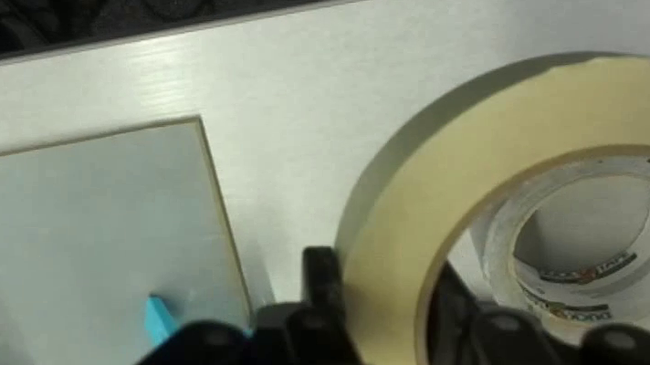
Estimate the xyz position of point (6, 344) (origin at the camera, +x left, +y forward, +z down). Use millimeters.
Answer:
(212, 423, 108)

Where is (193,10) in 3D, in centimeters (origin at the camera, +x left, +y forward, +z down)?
(21.2, 107.2, -27.7)

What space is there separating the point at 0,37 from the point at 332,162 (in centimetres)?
96.6

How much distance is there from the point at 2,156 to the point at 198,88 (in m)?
0.124

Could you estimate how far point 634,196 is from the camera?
1.187 ft

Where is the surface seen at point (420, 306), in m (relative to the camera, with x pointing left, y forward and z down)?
(-0.021, 0.152, 0.028)

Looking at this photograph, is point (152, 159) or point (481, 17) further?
point (152, 159)

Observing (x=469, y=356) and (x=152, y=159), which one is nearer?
(x=469, y=356)

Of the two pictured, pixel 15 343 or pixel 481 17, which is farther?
pixel 15 343

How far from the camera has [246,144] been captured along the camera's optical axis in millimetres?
362

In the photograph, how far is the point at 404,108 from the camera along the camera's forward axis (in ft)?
1.149

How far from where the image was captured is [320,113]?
35.4cm

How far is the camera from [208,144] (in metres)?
0.364

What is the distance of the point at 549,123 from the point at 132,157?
0.880 ft

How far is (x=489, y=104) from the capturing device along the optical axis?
0.469 feet

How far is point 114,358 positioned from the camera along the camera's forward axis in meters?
0.423

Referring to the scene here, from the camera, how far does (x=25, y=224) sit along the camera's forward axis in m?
0.384

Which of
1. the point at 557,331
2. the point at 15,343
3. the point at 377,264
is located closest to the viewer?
the point at 377,264

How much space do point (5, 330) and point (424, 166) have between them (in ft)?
1.220

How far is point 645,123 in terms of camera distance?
14.4 cm

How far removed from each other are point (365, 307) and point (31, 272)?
0.313 m

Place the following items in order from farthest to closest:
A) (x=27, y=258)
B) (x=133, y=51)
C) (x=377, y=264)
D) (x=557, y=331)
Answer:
(x=27, y=258) > (x=133, y=51) > (x=557, y=331) > (x=377, y=264)

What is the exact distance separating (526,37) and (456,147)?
0.209 metres
